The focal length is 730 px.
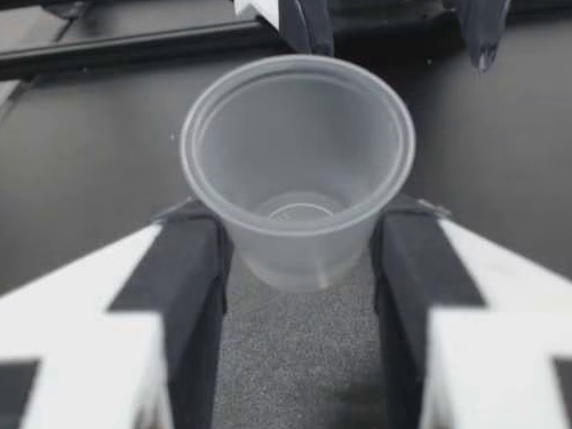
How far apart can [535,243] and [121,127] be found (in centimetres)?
31.1

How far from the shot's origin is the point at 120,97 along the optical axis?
1.893ft

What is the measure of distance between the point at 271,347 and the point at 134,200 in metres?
0.160

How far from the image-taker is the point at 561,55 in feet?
1.629

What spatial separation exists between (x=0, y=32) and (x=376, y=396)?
0.636 meters

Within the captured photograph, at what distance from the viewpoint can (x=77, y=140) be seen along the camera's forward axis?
0.533m

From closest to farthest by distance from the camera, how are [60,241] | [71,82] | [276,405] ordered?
[276,405]
[60,241]
[71,82]

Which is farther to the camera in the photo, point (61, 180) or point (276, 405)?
point (61, 180)

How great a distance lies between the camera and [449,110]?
46.8 cm

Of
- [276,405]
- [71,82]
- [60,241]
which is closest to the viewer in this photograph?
[276,405]

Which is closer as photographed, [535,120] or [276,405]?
[276,405]

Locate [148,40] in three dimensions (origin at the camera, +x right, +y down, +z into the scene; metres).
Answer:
(-0.117, -0.147, 0.618)

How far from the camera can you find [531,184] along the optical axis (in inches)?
15.53

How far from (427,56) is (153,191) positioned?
22.0 cm

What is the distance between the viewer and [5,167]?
20.41 inches

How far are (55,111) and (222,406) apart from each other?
1.121ft

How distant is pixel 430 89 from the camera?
493mm

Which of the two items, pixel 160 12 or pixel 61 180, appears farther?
pixel 160 12

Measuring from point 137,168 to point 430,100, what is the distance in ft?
0.655

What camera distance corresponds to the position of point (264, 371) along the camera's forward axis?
1.091 ft

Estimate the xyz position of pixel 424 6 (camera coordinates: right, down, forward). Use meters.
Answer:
(0.100, -0.151, 0.525)

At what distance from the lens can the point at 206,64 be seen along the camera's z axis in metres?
0.597

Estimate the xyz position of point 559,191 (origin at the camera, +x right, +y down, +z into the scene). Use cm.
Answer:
(14.6, -1.2, 38.6)
